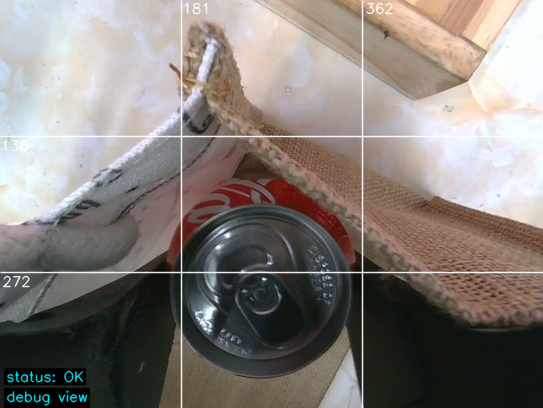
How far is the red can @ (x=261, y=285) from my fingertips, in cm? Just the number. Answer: 5.1
